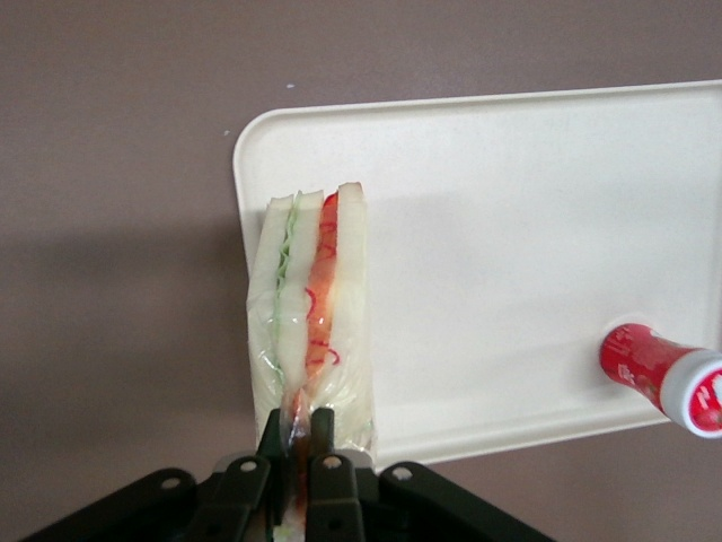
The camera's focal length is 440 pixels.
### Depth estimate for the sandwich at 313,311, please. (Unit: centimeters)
around 15.5 centimeters

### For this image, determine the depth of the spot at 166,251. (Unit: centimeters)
around 29.7 centimeters

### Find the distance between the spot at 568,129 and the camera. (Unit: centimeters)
around 31.8 centimeters

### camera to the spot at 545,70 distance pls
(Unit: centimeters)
around 30.8 centimeters

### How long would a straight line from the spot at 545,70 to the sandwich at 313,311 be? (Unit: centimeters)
around 26.5 centimeters

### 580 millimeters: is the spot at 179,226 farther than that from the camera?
no

